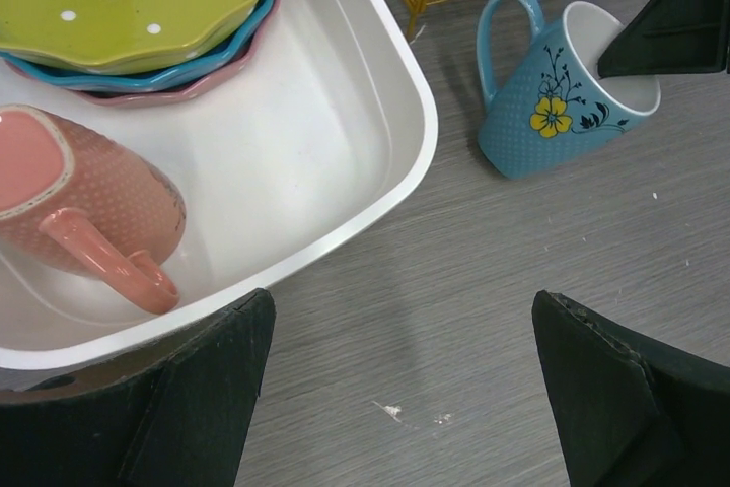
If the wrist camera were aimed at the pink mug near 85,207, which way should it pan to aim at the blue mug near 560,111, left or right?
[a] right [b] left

a

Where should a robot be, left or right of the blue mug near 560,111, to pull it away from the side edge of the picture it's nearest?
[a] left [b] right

a

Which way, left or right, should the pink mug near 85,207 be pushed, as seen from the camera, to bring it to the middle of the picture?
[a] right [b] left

a

